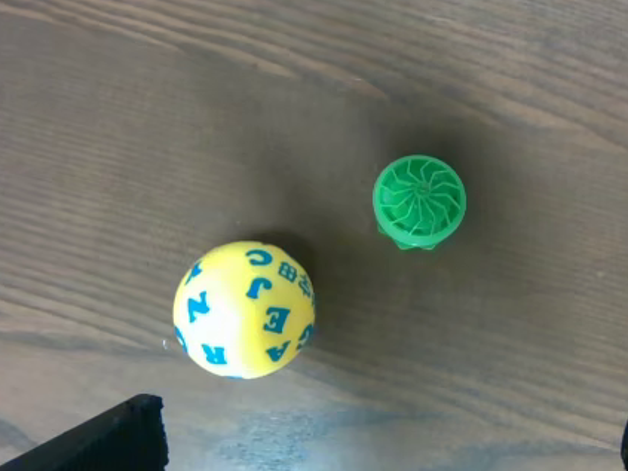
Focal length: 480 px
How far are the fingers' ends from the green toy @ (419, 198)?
The green toy @ (419, 198) is 17.9 centimeters away.

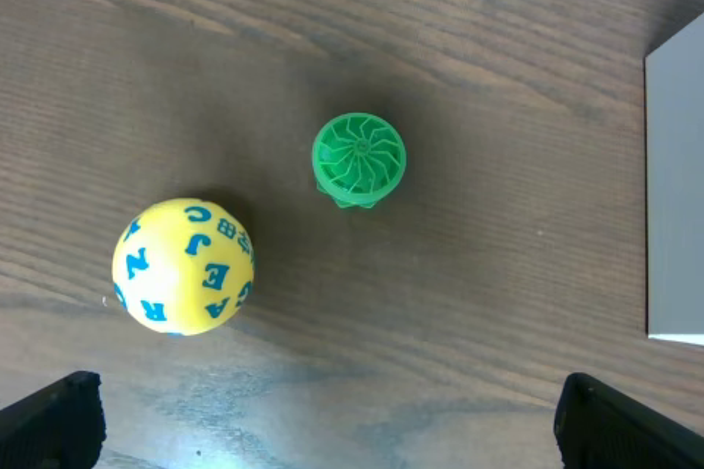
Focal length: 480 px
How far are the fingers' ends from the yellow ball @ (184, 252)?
The yellow ball @ (184, 252) is 12.6 centimeters away.

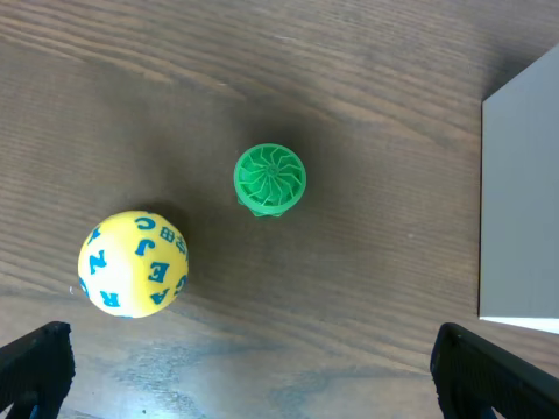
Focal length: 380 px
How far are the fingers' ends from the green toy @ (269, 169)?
The green toy @ (269, 169) is 18.3 centimeters away.

